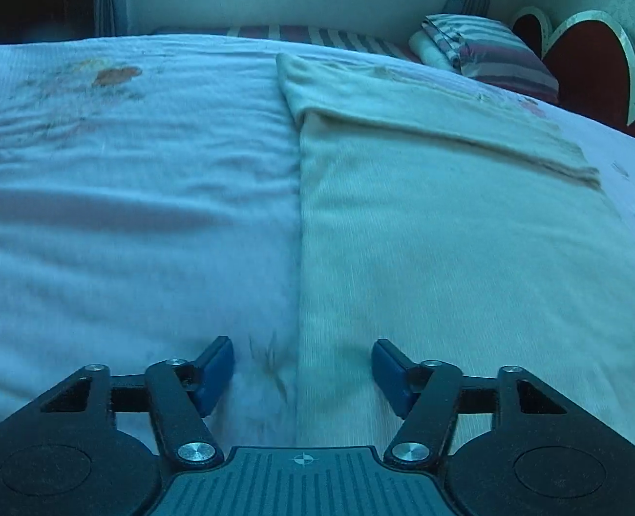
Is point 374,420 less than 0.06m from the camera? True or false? False.
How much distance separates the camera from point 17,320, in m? ~0.149m.
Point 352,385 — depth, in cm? ~16.1cm.
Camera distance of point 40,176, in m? ~0.222m.
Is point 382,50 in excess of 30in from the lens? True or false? True.
